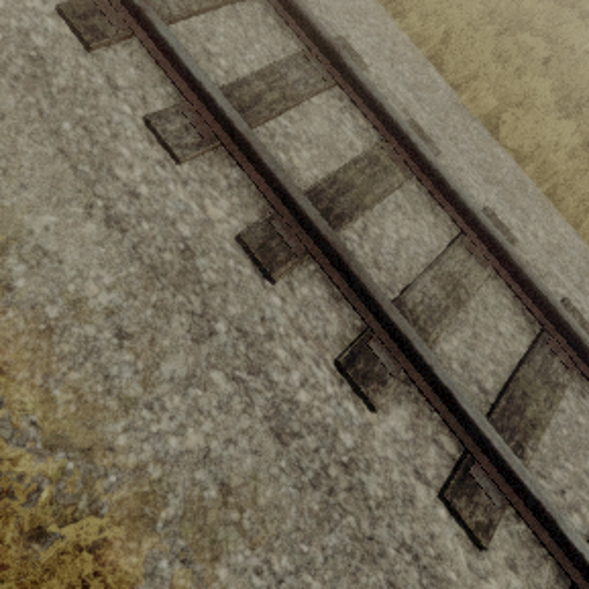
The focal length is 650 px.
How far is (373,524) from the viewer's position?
401cm

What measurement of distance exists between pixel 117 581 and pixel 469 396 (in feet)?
8.67

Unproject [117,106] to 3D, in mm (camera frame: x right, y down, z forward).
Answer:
(-1167, -1231, 4037)

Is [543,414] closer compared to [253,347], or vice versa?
[253,347]

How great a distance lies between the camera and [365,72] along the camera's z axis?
5.83 m

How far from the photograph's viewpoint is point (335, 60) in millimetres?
5388

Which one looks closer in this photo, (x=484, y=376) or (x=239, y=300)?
(x=239, y=300)

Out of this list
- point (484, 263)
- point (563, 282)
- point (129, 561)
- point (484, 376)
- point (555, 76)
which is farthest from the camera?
point (555, 76)

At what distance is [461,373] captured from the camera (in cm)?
484

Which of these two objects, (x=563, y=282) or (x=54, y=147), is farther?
(x=563, y=282)

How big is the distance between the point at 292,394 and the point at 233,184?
4.69ft

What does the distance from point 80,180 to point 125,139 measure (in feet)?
1.33

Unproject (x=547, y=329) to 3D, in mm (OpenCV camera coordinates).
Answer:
(1931, 231, 5518)

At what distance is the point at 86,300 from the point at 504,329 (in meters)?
3.27

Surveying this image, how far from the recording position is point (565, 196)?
7812 millimetres

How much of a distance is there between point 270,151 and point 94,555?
284cm

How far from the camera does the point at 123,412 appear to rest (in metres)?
3.45

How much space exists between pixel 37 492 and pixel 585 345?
4166 millimetres

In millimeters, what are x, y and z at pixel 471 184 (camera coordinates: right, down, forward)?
(1527, -1009, 5987)

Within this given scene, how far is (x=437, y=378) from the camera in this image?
14.3 feet

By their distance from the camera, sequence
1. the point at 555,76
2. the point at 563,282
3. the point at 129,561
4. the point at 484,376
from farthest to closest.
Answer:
1. the point at 555,76
2. the point at 563,282
3. the point at 484,376
4. the point at 129,561

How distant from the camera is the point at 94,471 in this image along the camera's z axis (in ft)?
10.9

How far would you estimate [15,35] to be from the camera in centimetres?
387
